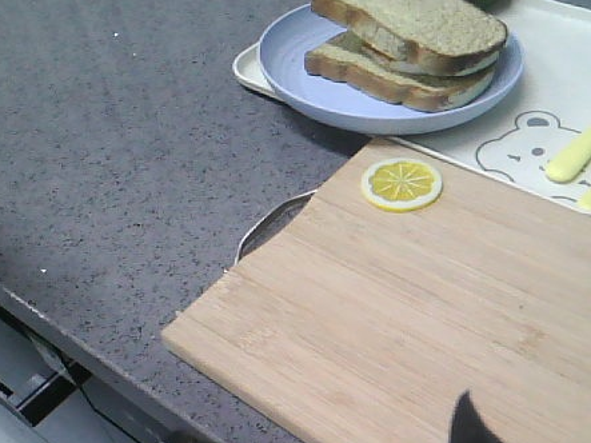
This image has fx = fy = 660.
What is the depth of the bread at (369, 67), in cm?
57.0
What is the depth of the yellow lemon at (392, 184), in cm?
47.0
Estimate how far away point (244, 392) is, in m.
0.38
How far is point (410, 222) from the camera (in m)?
0.45
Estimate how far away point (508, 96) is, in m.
0.56
